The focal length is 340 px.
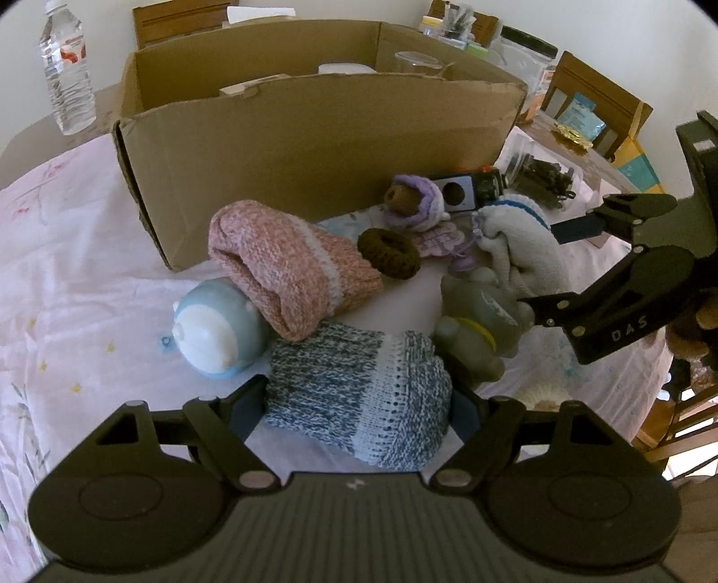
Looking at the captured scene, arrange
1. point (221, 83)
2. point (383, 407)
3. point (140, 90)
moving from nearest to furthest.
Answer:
point (383, 407) → point (140, 90) → point (221, 83)

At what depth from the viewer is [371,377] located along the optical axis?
124 millimetres

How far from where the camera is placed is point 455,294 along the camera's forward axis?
166 millimetres

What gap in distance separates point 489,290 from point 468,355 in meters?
0.038

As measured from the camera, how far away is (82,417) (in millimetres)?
127

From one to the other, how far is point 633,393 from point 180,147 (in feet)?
1.062

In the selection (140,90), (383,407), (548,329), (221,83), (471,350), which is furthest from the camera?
(221,83)

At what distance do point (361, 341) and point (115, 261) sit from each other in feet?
0.584

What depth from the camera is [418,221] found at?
0.667 ft

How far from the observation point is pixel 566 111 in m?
0.770

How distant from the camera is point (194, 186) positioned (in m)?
0.149

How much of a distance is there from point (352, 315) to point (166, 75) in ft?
0.978

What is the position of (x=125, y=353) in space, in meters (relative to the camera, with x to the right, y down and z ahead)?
(-0.128, 0.029, 0.154)

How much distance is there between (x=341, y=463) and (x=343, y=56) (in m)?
0.406

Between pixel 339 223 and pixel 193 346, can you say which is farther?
pixel 339 223

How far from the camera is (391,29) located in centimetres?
29.1

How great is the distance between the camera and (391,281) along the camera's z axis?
8.03 inches

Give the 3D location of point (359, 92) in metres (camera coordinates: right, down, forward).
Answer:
(0.002, -0.109, 0.149)

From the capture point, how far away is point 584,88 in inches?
29.12

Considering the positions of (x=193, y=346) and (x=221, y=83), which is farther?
(x=221, y=83)

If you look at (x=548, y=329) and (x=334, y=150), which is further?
(x=548, y=329)

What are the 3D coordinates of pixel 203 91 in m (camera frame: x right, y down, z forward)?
(-0.157, -0.219, 0.272)

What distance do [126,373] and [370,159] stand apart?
0.191 meters
